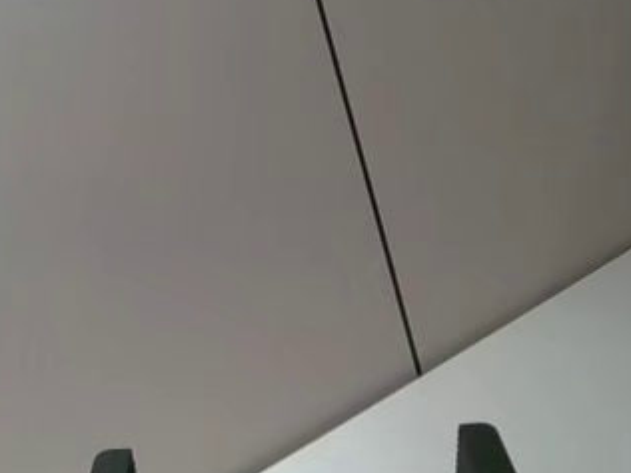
> Please report the distance between the lens and pixel (132, 402).
A: 49.9 cm
B: 31.0 cm
A
> Distance of pixel (128, 358) from the lens?
A: 32.2 cm
B: 49.4 cm
B
> Estimate depth: pixel (278, 92).
A: 108.4 cm
B: 52.0 cm
B
> Camera-to-pixel (120, 120) range?
A: 46.9 cm
B: 69.6 cm
A
> Checking: how far is pixel (244, 24) from my camera right now?
A: 105.7 cm
B: 23.6 cm
C: 11.2 cm
D: 50.0 cm
D
> For this image, determine the depth of pixel (442, 202).
A: 13.5 cm
B: 28.6 cm
C: 6.4 cm
D: 60.5 cm
D
> Tell me the distance between pixel (120, 120) and pixel (244, 24).
A: 10.3 cm
B: 5.9 cm
A
> Looking at this photo, what's the depth of pixel (256, 398)?
A: 79.3 cm
B: 54.7 cm
B
